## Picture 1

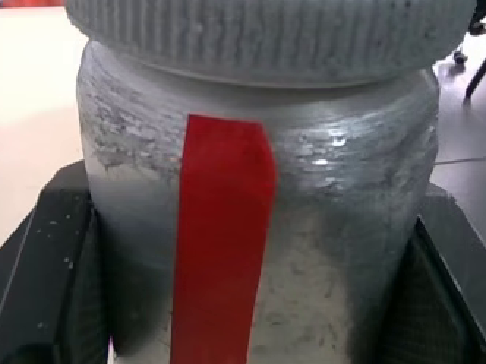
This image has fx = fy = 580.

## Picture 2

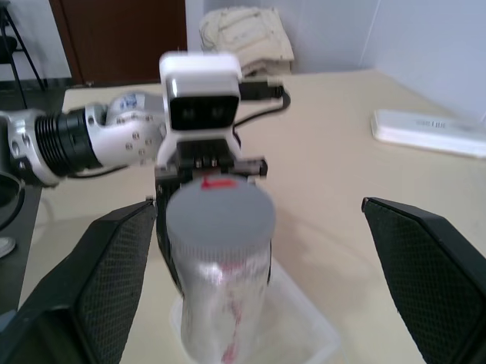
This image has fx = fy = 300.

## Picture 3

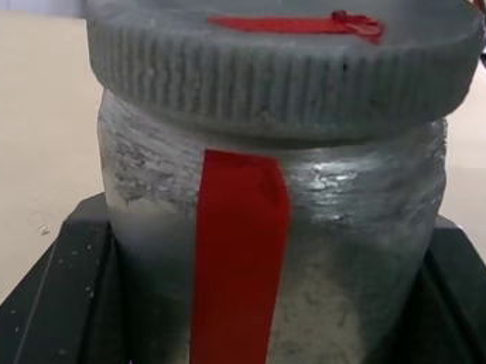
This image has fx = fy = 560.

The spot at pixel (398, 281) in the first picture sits 3 inches from the camera.
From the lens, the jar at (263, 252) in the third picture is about 2 inches away.
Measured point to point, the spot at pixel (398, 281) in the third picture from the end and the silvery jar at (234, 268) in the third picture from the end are 1 inch apart.
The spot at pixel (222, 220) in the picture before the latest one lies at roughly 5 inches from the camera.
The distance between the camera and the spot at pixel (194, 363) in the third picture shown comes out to 3 inches.
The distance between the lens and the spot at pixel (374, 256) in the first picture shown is 3 inches.
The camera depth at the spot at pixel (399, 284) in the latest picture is 3 inches.
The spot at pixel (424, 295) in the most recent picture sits 3 inches from the camera.
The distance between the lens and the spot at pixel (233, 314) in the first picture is 3 inches.
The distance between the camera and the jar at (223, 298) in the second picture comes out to 5 inches.
